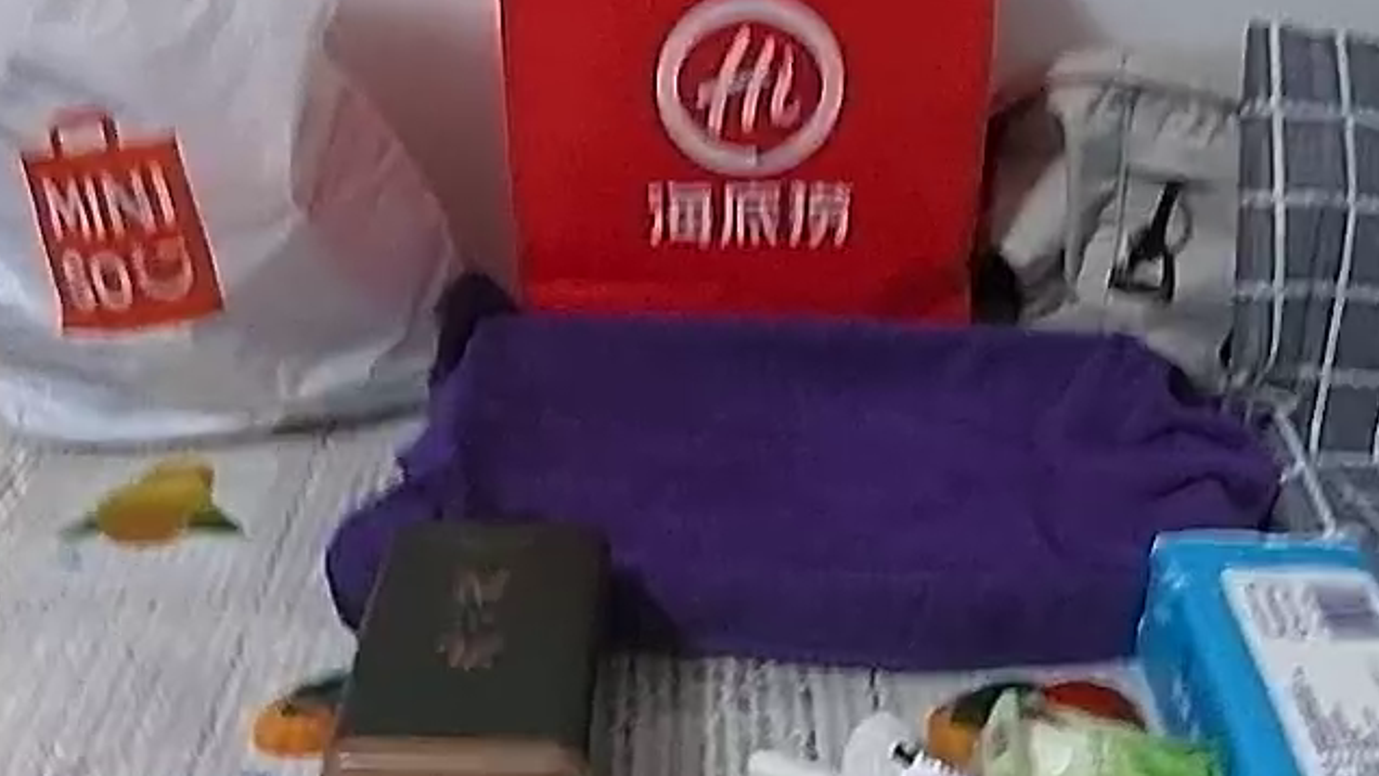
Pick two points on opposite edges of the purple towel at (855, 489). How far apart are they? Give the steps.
True size ≈ 35.6 cm
Opposite edges: (407, 452), (1258, 524)
Apparent size = √((1258 − 407)² + (524 − 452)²) = 854 px
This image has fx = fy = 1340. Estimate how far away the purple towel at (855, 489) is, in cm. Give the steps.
Distance from the camera = focal length × true size ÷ apparent size = 1340 × 35.6 ÷ 854 = 55.9 cm
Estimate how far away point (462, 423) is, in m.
0.564
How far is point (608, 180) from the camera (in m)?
0.609
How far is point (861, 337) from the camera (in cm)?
64.8
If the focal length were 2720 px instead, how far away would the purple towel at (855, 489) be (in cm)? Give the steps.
Distance from the camera = focal length × true size ÷ apparent size = 2720 × 35.6 ÷ 854 = 113.4 cm
